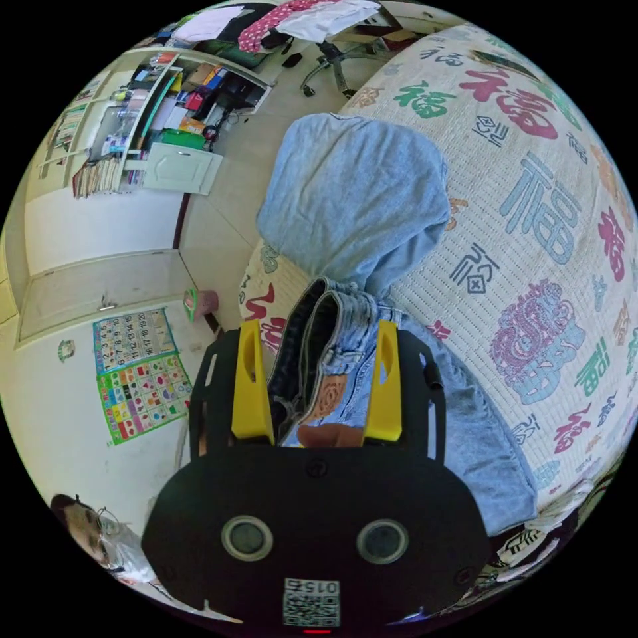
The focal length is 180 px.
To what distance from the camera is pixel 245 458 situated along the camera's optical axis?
0.149ft

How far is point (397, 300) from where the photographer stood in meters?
0.32

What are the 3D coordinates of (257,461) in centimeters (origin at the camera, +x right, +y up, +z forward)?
(-1.8, -4.1, 4.5)

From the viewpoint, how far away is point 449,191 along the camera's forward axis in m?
0.22

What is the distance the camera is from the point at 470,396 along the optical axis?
0.27m

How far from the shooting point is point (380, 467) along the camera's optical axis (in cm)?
4.4

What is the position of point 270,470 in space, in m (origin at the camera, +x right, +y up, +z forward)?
(-0.014, -0.043, 0.043)

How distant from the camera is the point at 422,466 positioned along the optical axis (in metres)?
0.04

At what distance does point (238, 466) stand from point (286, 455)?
15mm

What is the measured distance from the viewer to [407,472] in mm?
41

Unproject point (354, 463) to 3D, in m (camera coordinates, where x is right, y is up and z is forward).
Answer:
(0.011, -0.041, 0.045)

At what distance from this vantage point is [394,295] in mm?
327

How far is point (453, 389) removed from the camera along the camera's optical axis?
0.953 feet
